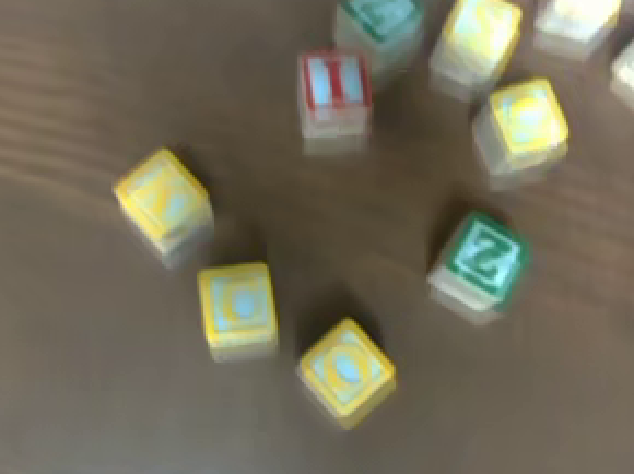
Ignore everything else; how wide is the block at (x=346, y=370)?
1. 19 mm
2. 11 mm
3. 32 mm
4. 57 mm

3.

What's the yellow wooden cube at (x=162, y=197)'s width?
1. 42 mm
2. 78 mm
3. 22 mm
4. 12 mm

1.

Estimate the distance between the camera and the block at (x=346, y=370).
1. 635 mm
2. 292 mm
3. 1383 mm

2.

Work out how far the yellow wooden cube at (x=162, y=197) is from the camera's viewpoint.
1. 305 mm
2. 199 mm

1.

